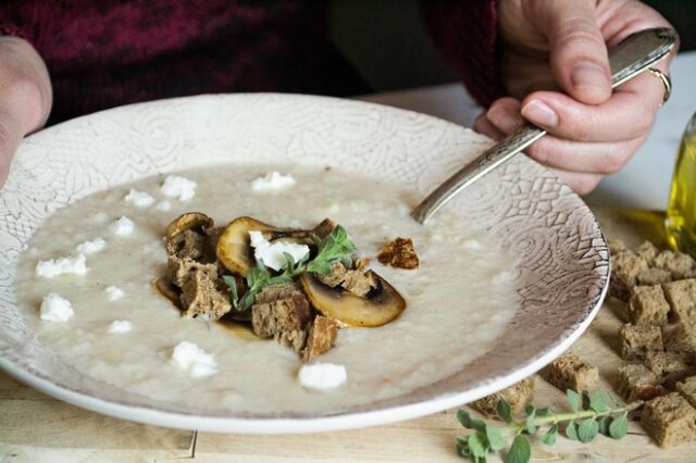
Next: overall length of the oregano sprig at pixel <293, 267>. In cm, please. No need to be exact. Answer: 5 cm.
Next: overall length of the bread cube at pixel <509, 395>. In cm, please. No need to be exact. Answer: 2 cm.
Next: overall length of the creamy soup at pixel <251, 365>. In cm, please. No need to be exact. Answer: 19 cm.
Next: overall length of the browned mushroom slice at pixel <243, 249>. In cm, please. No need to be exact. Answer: 5 cm.
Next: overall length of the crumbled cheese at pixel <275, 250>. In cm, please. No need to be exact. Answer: 2 cm.
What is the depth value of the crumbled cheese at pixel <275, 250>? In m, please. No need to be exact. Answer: 0.54 m.
